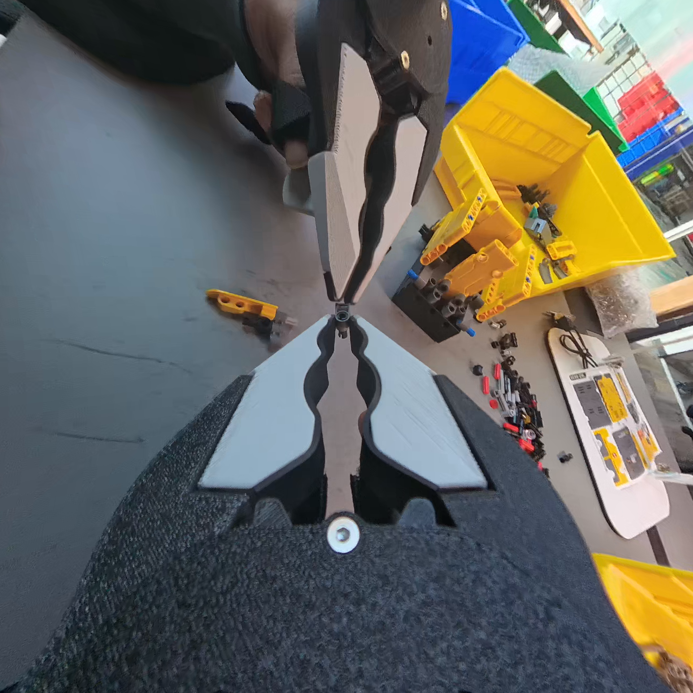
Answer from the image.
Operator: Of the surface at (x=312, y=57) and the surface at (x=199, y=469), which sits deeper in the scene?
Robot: The surface at (x=312, y=57), by depth.
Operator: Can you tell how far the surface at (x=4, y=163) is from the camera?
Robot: About 0.139 m from the camera.
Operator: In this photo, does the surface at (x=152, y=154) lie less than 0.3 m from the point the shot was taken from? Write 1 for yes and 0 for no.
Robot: 1
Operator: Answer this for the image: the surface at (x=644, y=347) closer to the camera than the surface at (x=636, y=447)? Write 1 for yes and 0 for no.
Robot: 0
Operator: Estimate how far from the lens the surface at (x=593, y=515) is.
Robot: 0.278 m from the camera.
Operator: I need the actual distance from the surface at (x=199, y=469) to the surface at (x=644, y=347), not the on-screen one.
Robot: Estimated: 3.832 m.
